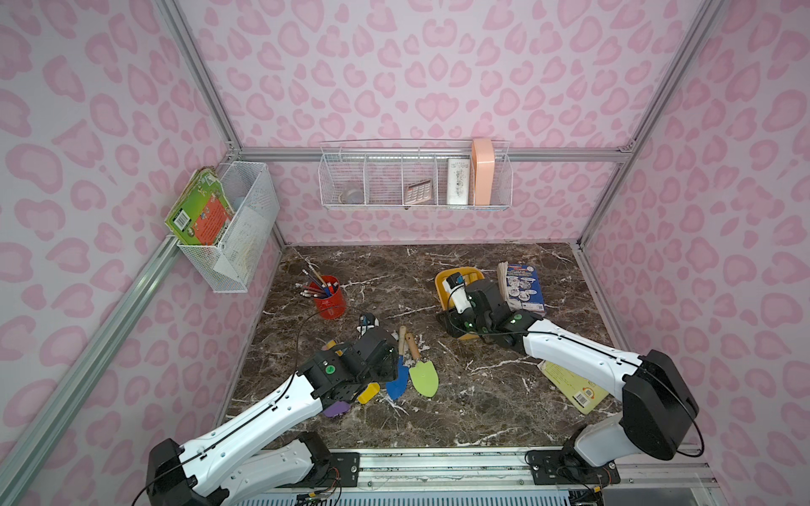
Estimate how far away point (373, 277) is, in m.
1.133
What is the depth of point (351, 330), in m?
0.994
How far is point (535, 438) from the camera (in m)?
0.798
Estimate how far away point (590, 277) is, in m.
1.154
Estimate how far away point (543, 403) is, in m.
0.848
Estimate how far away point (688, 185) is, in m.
0.808
